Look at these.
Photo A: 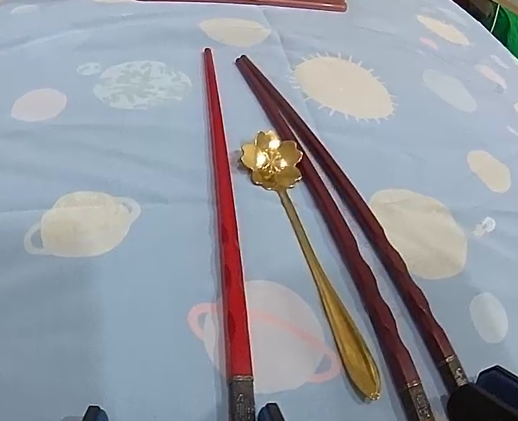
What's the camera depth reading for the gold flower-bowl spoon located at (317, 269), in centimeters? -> 16.2 cm.
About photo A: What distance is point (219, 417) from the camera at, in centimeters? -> 11.8 cm.
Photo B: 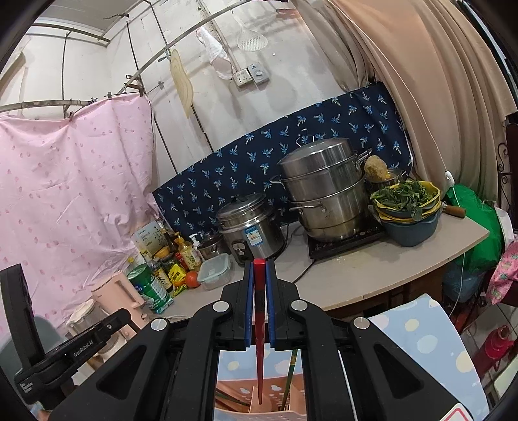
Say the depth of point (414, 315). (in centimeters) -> 31.9 cm.
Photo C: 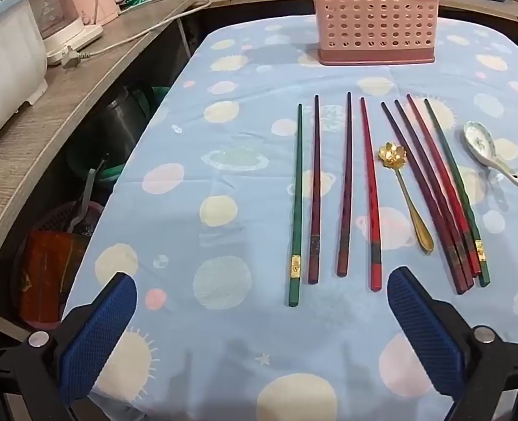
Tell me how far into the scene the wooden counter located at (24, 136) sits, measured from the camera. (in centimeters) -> 31.1 cm.
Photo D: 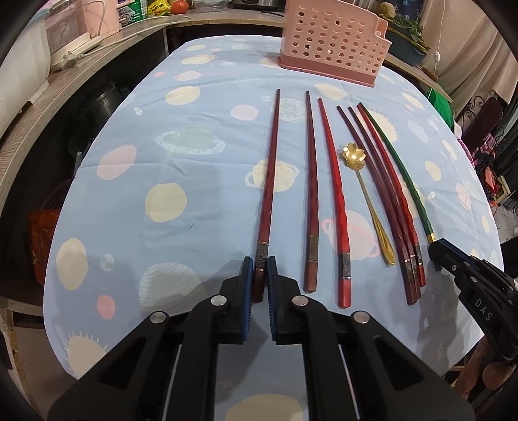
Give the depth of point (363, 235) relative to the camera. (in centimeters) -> 14.4 cm.
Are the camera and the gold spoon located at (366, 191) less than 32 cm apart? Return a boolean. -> True
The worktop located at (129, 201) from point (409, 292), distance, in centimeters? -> 24.4 cm.
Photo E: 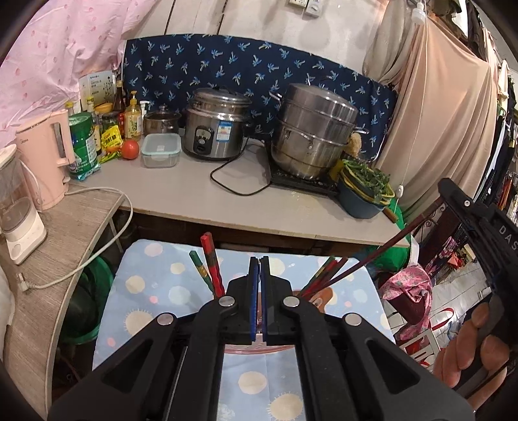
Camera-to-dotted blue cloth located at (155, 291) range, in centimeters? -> 35.3 cm.
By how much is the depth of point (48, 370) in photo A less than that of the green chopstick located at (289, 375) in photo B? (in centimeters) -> 10.2 cm.
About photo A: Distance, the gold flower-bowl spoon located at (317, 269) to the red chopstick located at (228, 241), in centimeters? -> 3.6 cm.
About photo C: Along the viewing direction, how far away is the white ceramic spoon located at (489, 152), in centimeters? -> 25.8 cm.
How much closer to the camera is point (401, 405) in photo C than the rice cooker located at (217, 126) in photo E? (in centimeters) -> 48.2 cm.
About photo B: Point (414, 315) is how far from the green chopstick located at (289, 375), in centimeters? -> 33.0 cm.
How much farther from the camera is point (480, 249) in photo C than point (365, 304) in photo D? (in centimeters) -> 8.3 cm.
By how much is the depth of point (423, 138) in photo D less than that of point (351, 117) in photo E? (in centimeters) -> 34.5 cm.
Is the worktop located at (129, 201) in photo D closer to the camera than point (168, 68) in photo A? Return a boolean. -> True
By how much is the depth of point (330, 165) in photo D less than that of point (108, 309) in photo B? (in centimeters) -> 34.1 cm.
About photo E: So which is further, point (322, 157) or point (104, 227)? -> Point (322, 157).
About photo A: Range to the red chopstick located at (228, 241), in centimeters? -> 15.9 cm.
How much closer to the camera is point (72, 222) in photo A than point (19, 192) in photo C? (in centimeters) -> 9.5 cm.
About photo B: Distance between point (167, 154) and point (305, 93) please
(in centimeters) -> 90.3 cm.
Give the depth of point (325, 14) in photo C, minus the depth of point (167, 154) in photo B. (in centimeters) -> -79.6 cm.
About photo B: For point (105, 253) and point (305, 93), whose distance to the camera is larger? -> Point (305, 93).
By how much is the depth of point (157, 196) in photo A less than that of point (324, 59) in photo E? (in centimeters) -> 53.4 cm.
